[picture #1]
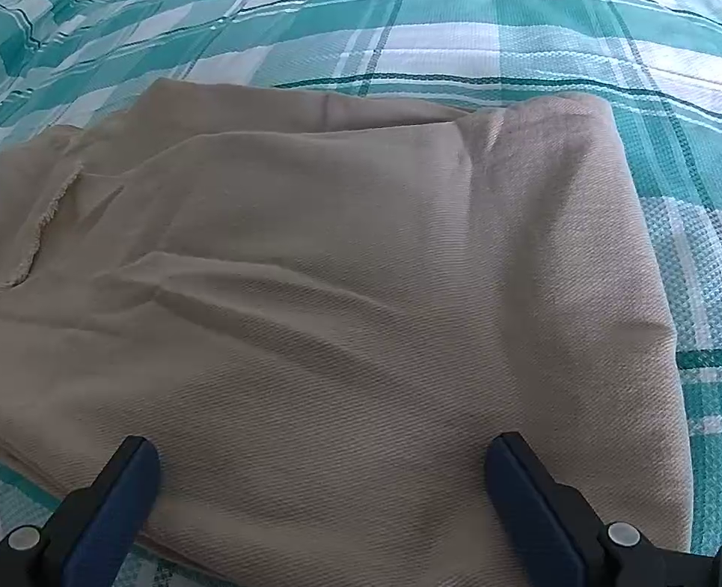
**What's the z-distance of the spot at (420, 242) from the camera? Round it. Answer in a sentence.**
From the viewpoint of this photo, the spot at (420, 242) is 0.15 m away.

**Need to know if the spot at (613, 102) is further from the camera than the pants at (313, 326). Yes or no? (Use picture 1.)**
Yes

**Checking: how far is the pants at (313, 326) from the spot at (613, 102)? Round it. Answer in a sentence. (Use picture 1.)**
The actual distance between the pants at (313, 326) and the spot at (613, 102) is close to 0.21 m.

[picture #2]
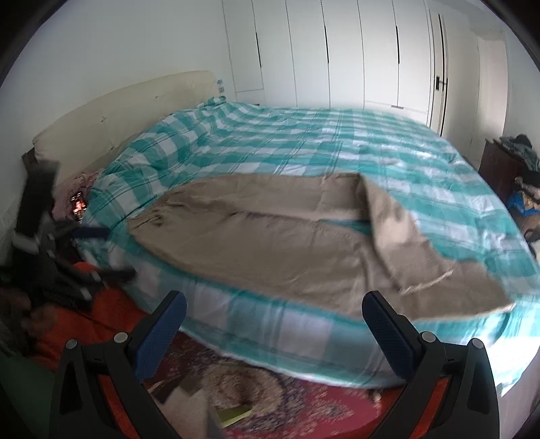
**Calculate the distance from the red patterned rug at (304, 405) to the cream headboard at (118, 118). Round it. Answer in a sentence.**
As the crow flies, the red patterned rug at (304, 405) to the cream headboard at (118, 118) is 1.58 m.

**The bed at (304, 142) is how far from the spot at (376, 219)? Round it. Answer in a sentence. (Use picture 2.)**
Taking depth into account, the spot at (376, 219) and the bed at (304, 142) are 0.63 m apart.

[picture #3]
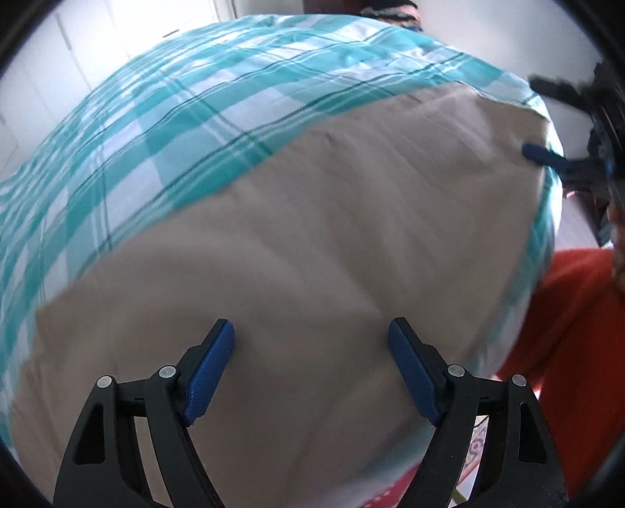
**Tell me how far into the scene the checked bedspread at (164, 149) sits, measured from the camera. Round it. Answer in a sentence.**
In camera coordinates, the checked bedspread at (164, 149) has a depth of 0.23 m.

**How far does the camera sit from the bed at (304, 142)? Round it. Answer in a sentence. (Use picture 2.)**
The bed at (304, 142) has a depth from the camera of 0.87 m.

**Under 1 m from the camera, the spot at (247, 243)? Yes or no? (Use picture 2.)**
Yes

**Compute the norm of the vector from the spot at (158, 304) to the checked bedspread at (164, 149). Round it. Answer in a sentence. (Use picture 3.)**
The spot at (158, 304) and the checked bedspread at (164, 149) sit about 0.20 m from each other.

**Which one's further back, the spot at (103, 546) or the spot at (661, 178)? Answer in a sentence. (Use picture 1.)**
Of the spot at (103, 546) and the spot at (661, 178), the one sitting further away is the spot at (661, 178).

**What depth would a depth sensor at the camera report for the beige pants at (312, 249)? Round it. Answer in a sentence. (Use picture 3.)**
The beige pants at (312, 249) lies at roughly 0.14 m from the camera.

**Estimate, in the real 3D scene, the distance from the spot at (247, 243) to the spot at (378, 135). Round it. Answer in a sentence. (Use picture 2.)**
The distance from the spot at (247, 243) to the spot at (378, 135) is 0.93 m.

